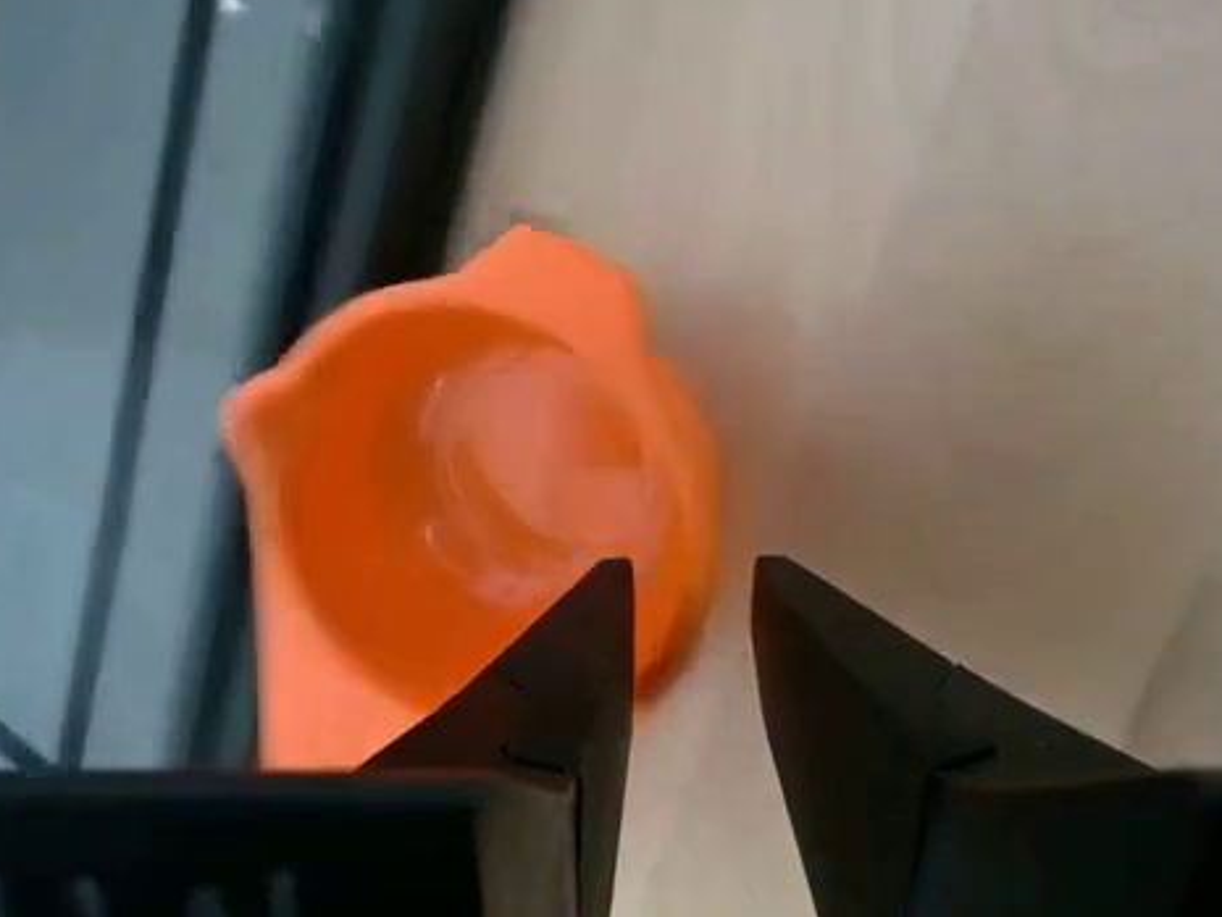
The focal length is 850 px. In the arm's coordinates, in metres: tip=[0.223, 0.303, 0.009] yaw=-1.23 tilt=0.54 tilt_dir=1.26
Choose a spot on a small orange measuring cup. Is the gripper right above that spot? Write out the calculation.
Small orange measuring cup: pixel (471, 450)
Spot straight below the gripper: (727, 595)
Error right in the picture ≈ -0.039 m
Error up in the picture ≈ 0.020 m
Picture right, in the arm's axes = (cos(yaw), sin(yaw)) = (cos(-1.23), sin(-1.23)) = (0.334, -0.942)
Picture up, in the arm's axes = (-sin(yaw), cos(yaw)) = (0.942, 0.334)
Move = error right * picture right + error up * picture up = -0.039 * (0.334, -0.942) + 0.020 * (0.942, 0.334) = (0.006, 0.043) m
Target = tip + move = (0.223, 0.303) + (0.006, 0.043) = (0.229, 0.346) m
Length of the move = sqrt(0.006^2 + 0.043^2) = 0.043 m
Lined up (within 0.02 m)? 0.043 >= 0.02, so no
